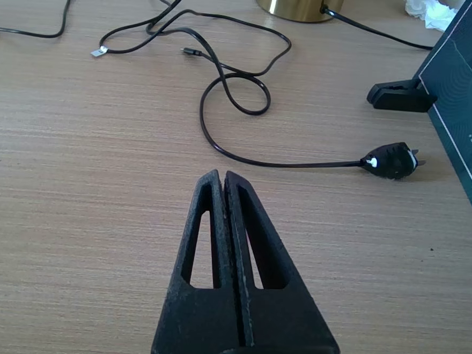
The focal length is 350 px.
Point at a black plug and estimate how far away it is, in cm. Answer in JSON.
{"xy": [391, 161], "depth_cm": 28.9}
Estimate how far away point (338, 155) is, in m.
0.315
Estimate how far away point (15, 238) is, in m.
0.253
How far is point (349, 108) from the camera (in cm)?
35.1
